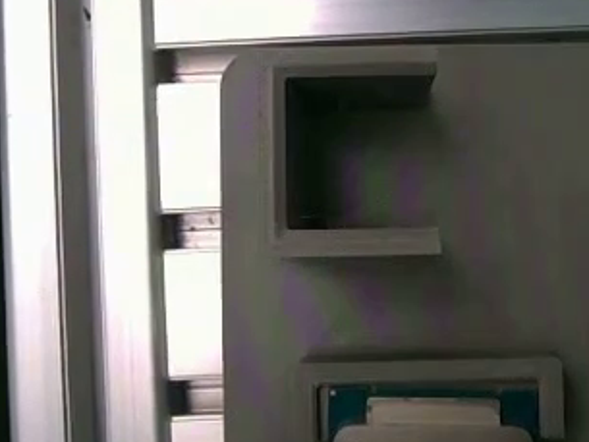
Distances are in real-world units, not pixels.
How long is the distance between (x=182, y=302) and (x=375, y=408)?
0.179 feet

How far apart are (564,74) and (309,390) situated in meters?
0.09

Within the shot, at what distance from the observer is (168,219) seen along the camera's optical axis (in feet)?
0.63

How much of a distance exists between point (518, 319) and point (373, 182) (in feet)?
0.15

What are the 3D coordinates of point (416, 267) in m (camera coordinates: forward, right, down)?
(0.177, 0.028, 0.011)

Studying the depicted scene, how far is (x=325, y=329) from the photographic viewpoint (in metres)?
0.18

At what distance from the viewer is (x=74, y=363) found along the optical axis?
0.19 metres

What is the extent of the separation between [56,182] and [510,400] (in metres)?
0.12

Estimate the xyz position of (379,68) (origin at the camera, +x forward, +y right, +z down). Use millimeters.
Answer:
(140, 16, -28)

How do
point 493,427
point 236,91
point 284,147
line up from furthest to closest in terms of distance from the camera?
point 236,91 → point 493,427 → point 284,147

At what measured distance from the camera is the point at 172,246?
0.19 metres

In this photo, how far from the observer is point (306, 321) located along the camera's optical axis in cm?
17.9

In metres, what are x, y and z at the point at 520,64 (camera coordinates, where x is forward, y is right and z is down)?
(0.175, 0.053, -0.037)

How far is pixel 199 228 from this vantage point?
7.49 inches

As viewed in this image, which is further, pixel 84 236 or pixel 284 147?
pixel 84 236

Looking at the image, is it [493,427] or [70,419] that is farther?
[70,419]

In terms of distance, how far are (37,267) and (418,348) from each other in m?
0.09

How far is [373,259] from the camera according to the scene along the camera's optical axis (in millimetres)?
178

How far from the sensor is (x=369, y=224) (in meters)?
0.18

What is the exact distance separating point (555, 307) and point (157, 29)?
4.57 inches

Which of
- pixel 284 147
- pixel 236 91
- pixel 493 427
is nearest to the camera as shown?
pixel 284 147

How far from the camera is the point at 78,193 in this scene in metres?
0.19
